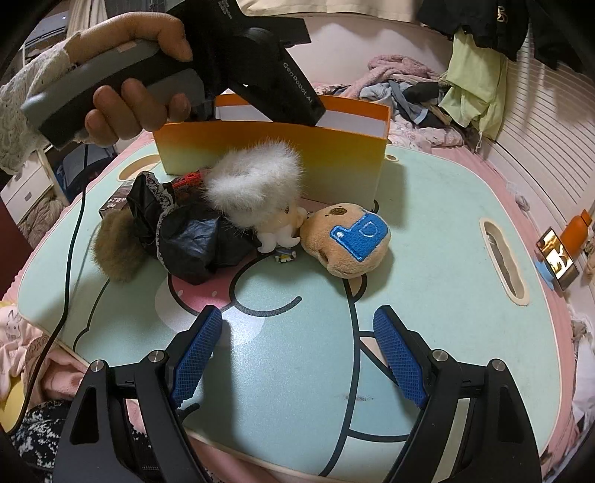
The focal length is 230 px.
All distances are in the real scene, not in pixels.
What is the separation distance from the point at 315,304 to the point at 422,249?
9.5 cm

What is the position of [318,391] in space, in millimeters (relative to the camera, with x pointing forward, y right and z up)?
(96, 11, -70)

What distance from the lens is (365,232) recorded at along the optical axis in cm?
12.4

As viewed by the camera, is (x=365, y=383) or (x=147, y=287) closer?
(x=365, y=383)

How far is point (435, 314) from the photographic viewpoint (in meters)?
0.120

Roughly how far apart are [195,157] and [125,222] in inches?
4.06

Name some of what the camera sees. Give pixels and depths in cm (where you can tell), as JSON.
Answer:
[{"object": "cable", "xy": [68, 262]}, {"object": "black bag", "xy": [193, 238], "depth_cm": 11.6}, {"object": "tan plush", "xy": [350, 238], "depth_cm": 12.1}, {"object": "phone", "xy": [558, 258]}, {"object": "box", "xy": [338, 158], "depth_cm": 16.2}, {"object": "brown fur ball", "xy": [115, 249], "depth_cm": 11.9}]

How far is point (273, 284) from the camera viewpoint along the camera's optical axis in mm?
139

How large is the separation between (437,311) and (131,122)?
0.214 m

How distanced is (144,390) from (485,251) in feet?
0.803

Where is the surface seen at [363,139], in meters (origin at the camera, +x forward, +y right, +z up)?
(0.144, 0.048, 0.078)

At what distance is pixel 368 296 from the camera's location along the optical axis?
0.132m

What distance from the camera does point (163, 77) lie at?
8.5cm

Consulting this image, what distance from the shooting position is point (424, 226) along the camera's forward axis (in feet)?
0.568

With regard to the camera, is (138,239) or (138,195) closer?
(138,195)

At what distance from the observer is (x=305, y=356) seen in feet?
0.357

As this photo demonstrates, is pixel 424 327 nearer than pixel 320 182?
Yes

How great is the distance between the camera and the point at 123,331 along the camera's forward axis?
11.2 cm
